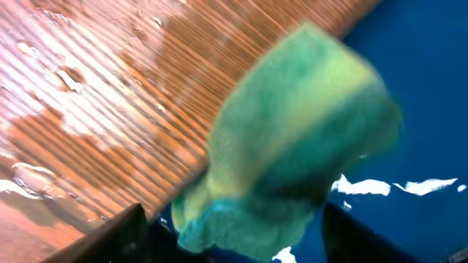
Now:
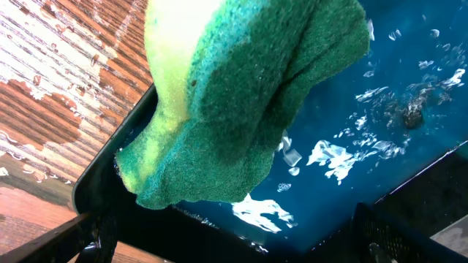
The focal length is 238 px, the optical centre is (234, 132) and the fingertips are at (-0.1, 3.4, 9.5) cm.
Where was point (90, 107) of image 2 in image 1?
[144, 160]
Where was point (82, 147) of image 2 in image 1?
[130, 193]
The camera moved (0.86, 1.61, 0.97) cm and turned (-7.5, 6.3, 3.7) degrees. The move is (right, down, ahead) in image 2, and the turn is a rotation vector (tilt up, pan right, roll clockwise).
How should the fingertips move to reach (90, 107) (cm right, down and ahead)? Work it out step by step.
Match in image 1: (144, 160)
Lens distortion: small
With the camera's turn undone = (144, 160) rotated by (7.5, -6.3, -3.7) degrees = (115, 136)
Shift in y = 136 - 107 = 29 px
Pixels from centre = 136 - 132 = 4 px
Depth = (focal length * move down - pixels from centre * move ahead) / shift = (238 * 1.61 - 4 * 0.97) / 29 = (383.18 - 3.88) / 29 = 379.3 / 29 = 13.1 cm
Right of the camera = (x - centre x) * depth / focal length = (90 - 234) * 13.1 / 238 = -7.9 cm
Down from the camera = (y - centre y) * depth / focal length = (107 - 132) * 13.1 / 238 = -1.4 cm
Offset = (right, down, depth) - fingertips = (-7.9, -1.4, 13.1) - (-0.1, 3.4, 9.5) = (-7.8, -4.8, 3.6) cm
Between the fingers? no
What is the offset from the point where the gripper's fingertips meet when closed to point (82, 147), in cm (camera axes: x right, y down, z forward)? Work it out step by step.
Match in image 1: (130, 193)
Lens distortion: small
With the camera's turn undone = (130, 193) rotated by (7.5, -6.3, -3.7) degrees = (104, 171)
Shift in y = 171 - 147 = 24 px
Pixels from centre = 171 - 132 = 39 px
Depth = (focal length * move down - pixels from centre * move ahead) / shift = (238 * 1.61 - 39 * 0.97) / 24 = (383.18 - 37.83) / 24 = 345.35 / 24 = 14.4 cm
Right of the camera = (x - centre x) * depth / focal length = (82 - 234) * 14.4 / 238 = -9.2 cm
Down from the camera = (y - centre y) * depth / focal length = (147 - 132) * 14.4 / 238 = 0.9 cm
Offset = (right, down, depth) - fingertips = (-9.2, 0.9, 14.4) - (-0.1, 3.4, 9.5) = (-9.1, -2.5, 4.9) cm
Between the fingers? no
